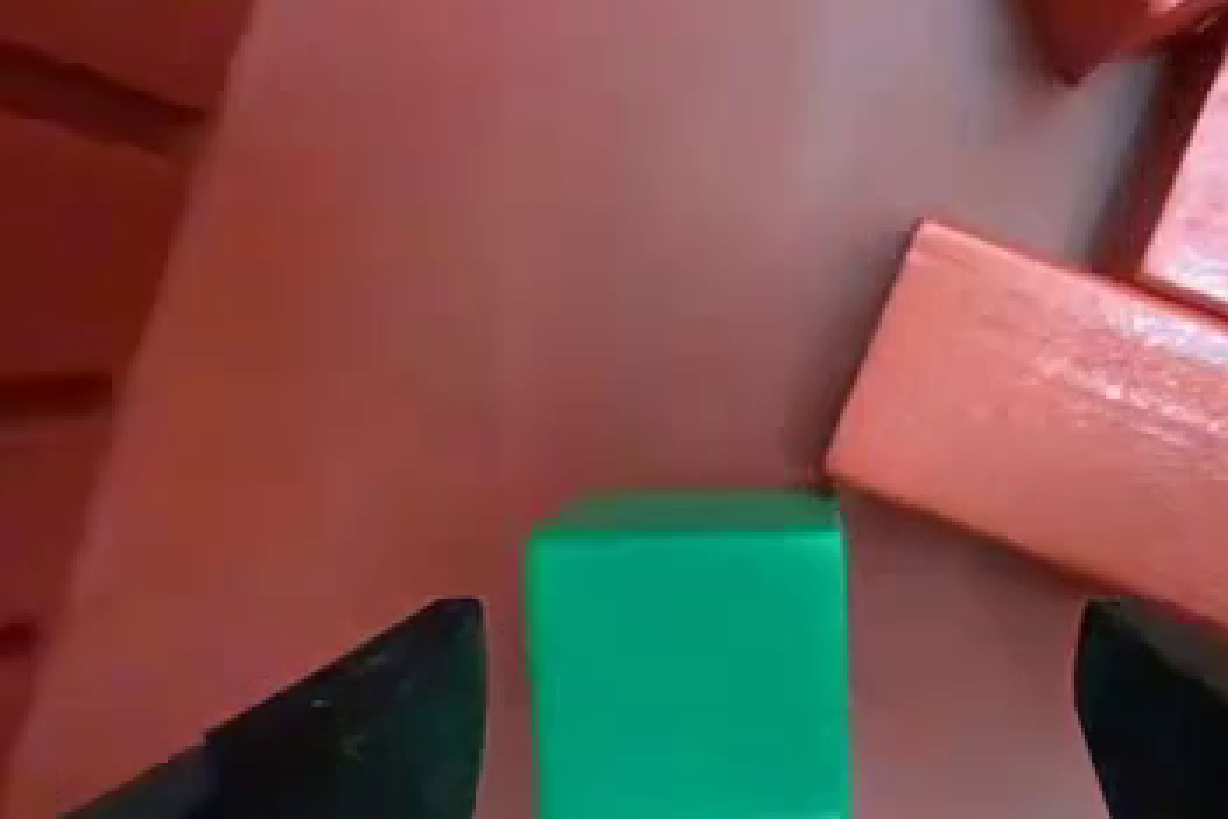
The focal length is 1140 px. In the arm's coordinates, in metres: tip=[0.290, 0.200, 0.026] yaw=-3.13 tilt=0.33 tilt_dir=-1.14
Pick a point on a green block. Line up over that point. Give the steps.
Green block: pixel (683, 582)
Where the gripper would land: (786, 649)
Offset right in the picture ≈ -0.010 m
Offset up in the picture ≈ 0.006 m
Picture right, in the arm's axes = (cos(yaw), sin(yaw)) = (cos(-3.13), sin(-3.13)) = (-1.000, -0.012)
Picture up, in the arm's axes = (-sin(yaw), cos(yaw)) = (0.012, -1.000)
Move = offset right × picture right + offset up × picture up = -0.010 × (-1.000, -0.012) + 0.006 × (0.012, -1.000) = (0.010, -0.006) m
New position = tip + move = (0.290, 0.200) + (0.010, -0.006) = (0.300, 0.194) m
Length of the move = √(0.010² + (-0.006)²) = 0.012 m
Lined up before moving (within 0.02 m)? 0.012 < 0.02, so yes
